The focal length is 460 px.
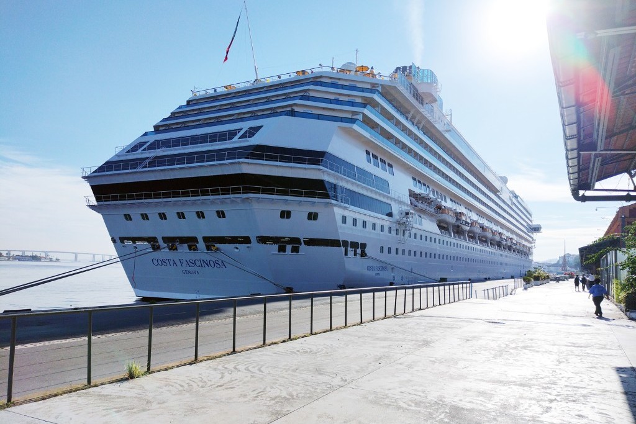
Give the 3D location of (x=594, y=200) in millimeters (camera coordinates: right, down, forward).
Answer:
(13530, -548, 22312)

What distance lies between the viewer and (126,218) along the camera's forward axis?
27.8m

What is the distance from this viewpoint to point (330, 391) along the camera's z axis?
234 inches

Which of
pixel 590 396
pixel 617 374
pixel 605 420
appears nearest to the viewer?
pixel 605 420

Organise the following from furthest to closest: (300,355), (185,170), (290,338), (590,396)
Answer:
(185,170) > (290,338) > (300,355) > (590,396)

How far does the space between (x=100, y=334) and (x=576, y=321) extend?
43.9 feet

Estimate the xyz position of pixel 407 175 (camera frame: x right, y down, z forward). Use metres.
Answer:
(8.01, -3.27, 40.66)

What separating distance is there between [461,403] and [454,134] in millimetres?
56792

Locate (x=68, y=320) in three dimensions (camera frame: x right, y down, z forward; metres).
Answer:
(-3.96, 1.72, 7.23)

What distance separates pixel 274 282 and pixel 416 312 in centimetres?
1032

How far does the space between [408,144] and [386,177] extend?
246 inches

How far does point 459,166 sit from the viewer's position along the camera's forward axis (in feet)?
192

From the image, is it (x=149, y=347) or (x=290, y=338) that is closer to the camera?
(x=149, y=347)

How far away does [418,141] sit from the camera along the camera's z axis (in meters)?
45.2

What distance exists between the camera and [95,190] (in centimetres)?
2878

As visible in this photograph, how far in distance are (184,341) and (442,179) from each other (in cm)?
4255

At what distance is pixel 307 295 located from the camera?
1215 centimetres

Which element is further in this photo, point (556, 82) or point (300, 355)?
point (556, 82)

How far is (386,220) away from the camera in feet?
108

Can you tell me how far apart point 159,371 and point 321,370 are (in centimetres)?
251

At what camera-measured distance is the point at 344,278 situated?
2712 centimetres

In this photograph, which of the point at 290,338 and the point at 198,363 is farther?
the point at 290,338

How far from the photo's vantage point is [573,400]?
5586 millimetres
